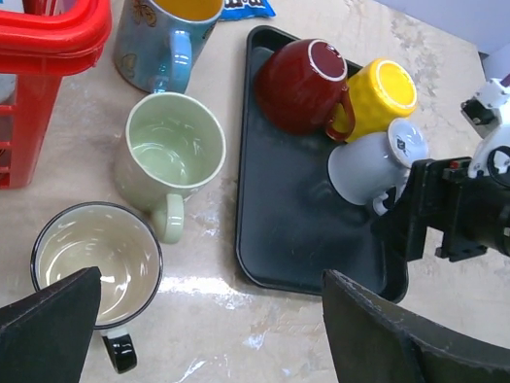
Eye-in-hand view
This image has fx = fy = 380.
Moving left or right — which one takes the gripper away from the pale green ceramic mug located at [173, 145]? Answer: right
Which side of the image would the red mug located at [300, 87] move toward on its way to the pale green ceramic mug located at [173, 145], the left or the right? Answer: left
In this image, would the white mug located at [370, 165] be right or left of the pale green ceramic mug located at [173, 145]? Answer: right
